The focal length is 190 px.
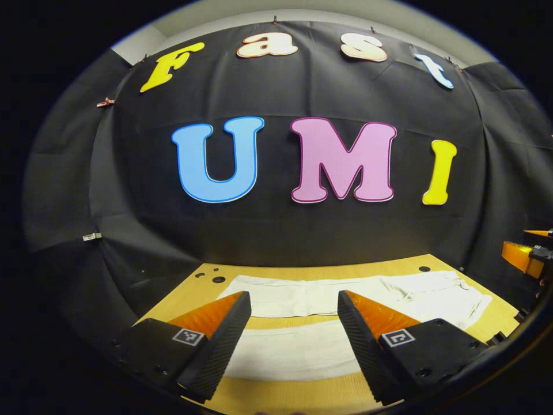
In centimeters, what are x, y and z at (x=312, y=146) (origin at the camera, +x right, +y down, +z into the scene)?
(10.1, -20.3, 49.9)

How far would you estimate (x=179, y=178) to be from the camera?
575 millimetres

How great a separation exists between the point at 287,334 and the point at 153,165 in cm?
74.0

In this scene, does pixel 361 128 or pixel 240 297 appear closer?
pixel 240 297

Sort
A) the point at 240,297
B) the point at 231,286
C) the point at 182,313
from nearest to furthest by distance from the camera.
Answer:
the point at 240,297 < the point at 182,313 < the point at 231,286

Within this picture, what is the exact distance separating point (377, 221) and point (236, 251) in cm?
53.2

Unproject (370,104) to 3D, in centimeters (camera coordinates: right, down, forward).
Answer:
(28.7, -37.8, 44.4)

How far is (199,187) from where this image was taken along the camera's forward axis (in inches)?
22.47

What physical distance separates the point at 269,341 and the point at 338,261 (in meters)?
0.443

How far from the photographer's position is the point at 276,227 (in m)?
0.621

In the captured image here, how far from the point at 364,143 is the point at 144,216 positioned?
0.887 meters

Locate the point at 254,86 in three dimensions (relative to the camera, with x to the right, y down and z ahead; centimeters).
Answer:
(-8.0, -42.9, 46.0)

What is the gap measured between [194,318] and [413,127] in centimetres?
73.9

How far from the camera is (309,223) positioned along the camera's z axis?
60.3cm

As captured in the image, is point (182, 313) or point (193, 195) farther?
point (193, 195)

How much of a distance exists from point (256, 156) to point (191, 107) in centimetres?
31.6

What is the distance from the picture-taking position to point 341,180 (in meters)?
0.522

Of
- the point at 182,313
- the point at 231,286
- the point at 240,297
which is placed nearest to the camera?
the point at 240,297

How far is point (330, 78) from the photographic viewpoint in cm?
42.9

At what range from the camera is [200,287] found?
1.849 feet

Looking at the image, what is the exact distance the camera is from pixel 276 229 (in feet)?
2.039

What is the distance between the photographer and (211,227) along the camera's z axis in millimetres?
646
